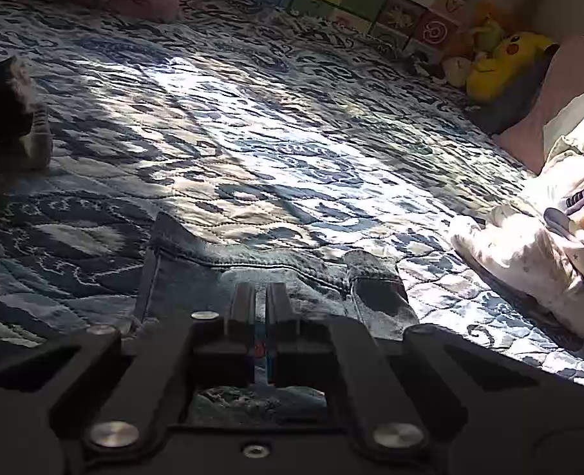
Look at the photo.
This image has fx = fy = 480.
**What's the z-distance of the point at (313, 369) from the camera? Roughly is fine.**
approx. 0.10 m

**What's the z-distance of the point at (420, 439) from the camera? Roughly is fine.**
approx. 0.06 m

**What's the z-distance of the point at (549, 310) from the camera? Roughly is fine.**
approx. 0.61 m

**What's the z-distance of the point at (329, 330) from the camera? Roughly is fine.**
approx. 0.10 m

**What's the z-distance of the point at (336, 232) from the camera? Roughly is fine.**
approx. 0.58 m

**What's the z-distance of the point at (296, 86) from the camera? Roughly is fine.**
approx. 1.10 m

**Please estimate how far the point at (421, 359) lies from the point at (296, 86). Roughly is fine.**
approx. 1.08 m

